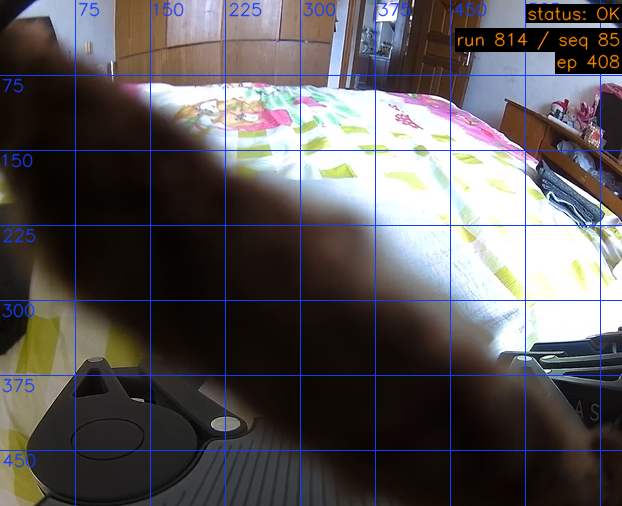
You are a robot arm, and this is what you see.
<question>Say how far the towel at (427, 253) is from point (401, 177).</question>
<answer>20.4 cm</answer>
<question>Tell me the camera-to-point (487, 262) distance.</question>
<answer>27.8 cm</answer>
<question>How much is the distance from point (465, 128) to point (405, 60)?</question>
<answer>273.5 cm</answer>
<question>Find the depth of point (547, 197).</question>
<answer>46.2 cm</answer>
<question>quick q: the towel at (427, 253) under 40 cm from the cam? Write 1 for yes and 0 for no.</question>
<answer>1</answer>
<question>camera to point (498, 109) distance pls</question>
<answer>172.1 cm</answer>
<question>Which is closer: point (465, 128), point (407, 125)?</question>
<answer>Point (407, 125)</answer>
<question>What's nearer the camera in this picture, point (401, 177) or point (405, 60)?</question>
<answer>Point (401, 177)</answer>
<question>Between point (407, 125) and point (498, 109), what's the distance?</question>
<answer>190.5 cm</answer>
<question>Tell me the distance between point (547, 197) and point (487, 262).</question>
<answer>39.9 cm</answer>
